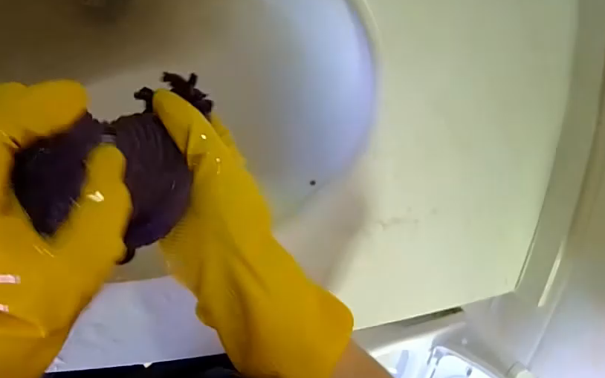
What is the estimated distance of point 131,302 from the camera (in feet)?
1.266

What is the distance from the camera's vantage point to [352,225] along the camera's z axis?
0.467m

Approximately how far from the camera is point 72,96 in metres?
0.186

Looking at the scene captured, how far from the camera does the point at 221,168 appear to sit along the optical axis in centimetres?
27.4

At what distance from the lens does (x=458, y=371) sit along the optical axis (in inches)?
48.14

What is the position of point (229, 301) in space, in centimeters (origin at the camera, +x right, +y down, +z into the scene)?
(-4.5, 7.1, 28.1)

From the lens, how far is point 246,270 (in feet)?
0.897

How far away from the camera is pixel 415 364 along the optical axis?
129.8 centimetres

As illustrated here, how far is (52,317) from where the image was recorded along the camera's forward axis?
180mm

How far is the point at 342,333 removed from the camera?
0.974 ft
